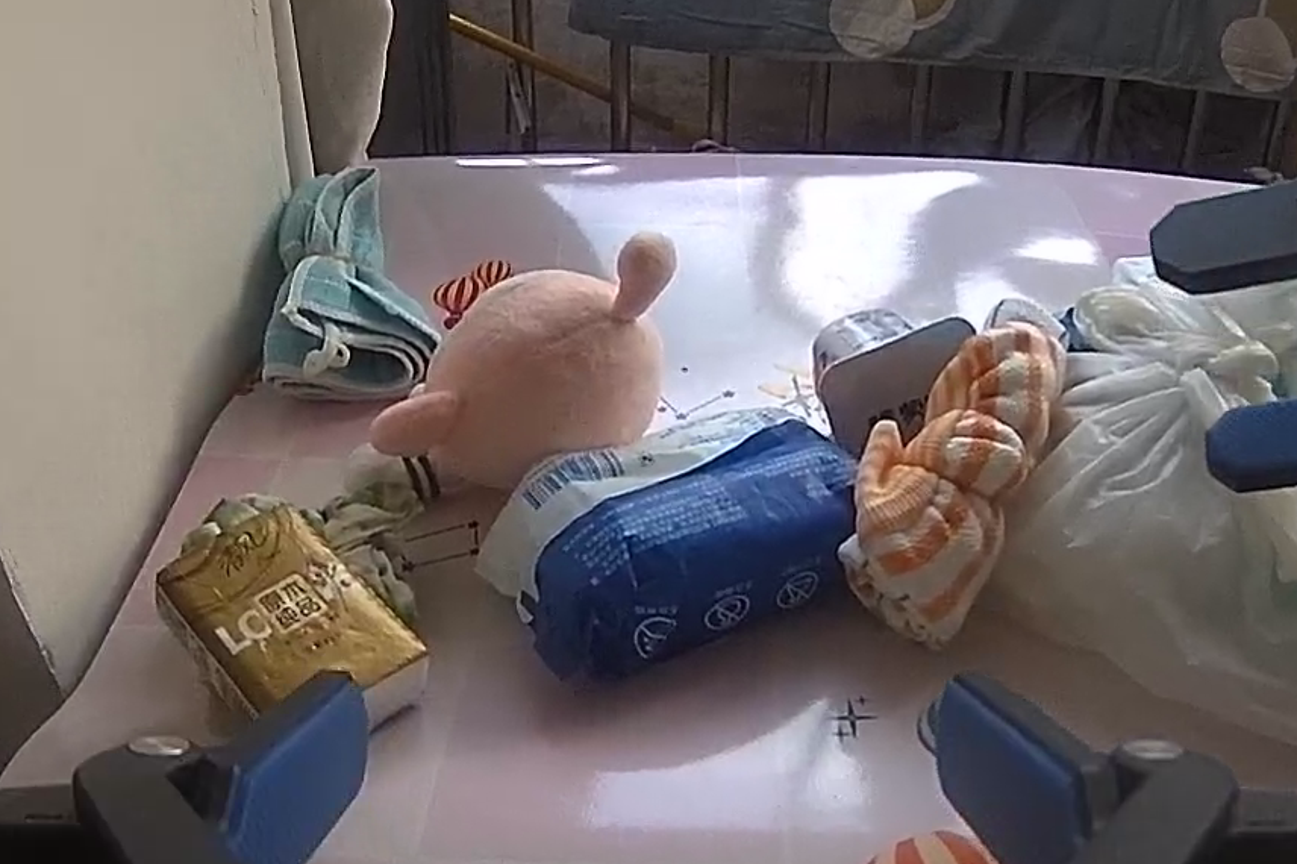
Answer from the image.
<question>Between the crinkled blue plastic wipes pack @ 644,552 and the tied teal towel, what's closest to the camera?</question>
<answer>The crinkled blue plastic wipes pack is in front.</answer>
<question>Which object has the greater depth, the pink plush toy or the gold tissue pack @ 265,607?</question>
<answer>The pink plush toy.</answer>
